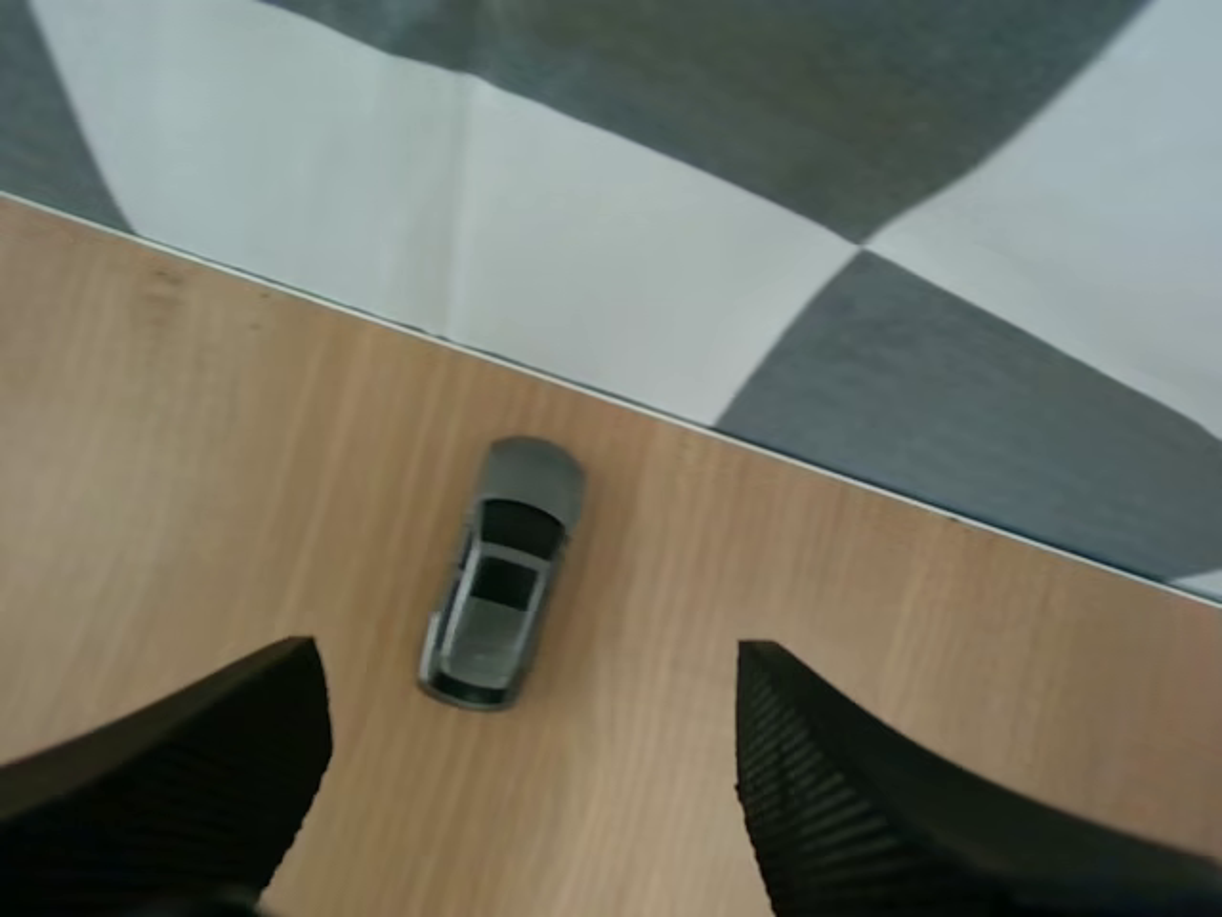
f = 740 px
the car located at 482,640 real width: 2.2 centimetres.
